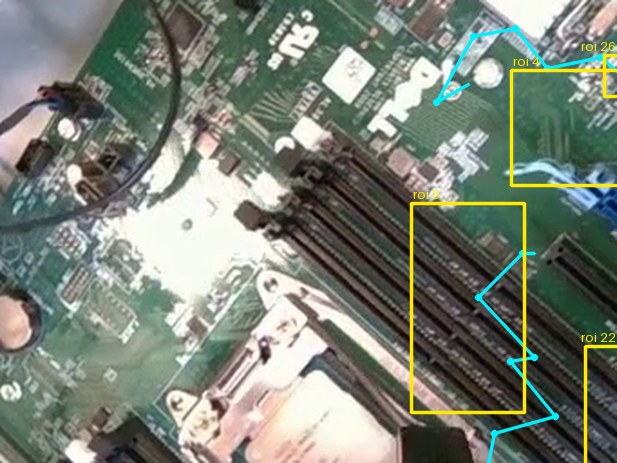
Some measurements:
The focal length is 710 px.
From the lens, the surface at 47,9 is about ten inches away.
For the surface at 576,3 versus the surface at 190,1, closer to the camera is the surface at 576,3.
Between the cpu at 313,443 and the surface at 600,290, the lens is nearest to the surface at 600,290.
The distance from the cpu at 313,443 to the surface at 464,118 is four inches.
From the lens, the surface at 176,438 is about ten inches away.
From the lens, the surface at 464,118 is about eight inches away.
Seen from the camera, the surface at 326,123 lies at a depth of nine inches.
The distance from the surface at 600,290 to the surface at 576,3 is three inches.
